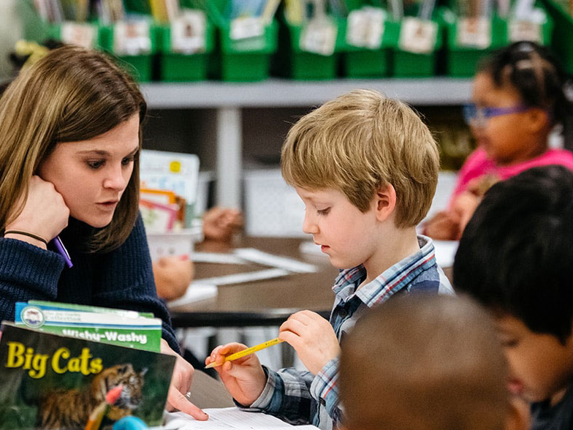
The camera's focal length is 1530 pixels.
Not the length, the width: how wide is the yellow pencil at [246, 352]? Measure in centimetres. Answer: I'd say 0.8 cm.
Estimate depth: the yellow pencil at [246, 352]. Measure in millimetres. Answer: That's 1821 mm.
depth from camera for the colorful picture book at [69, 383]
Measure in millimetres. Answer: The colorful picture book at [69, 383] sits about 1597 mm away.
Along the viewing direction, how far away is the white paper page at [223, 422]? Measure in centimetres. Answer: Its depth is about 179.0 cm.
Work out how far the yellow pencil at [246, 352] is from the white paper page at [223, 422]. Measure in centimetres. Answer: They're about 8.9 cm apart.
